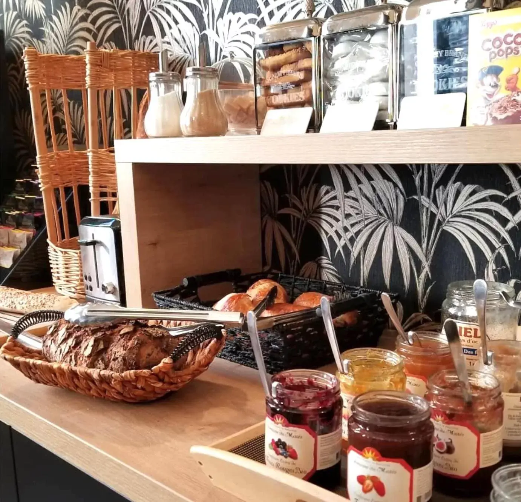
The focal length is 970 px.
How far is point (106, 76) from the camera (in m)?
1.87
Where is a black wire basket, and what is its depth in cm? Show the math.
Pixel: (291, 333)
Edges: (156, 304), (381, 329)
Apparent span = sqrt((381 - 156)^2 + (329 - 304)^2) = 226 px
Actual span: about 33.2 cm
Distance from the camera = focal length * actual span / apparent span = 970 * 33.2 / 226 = 142.5 cm
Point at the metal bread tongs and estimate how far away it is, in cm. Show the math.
Pixel: (159, 314)
Edges: (63, 316), (275, 299)
Apparent span = sqrt((275 - 63)^2 + (316 - 299)^2) = 213 px
Actual span: about 28.7 cm
Distance from the camera = focal length * actual span / apparent span = 970 * 28.7 / 213 = 130.7 cm
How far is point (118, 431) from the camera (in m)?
1.23
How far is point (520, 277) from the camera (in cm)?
142.0
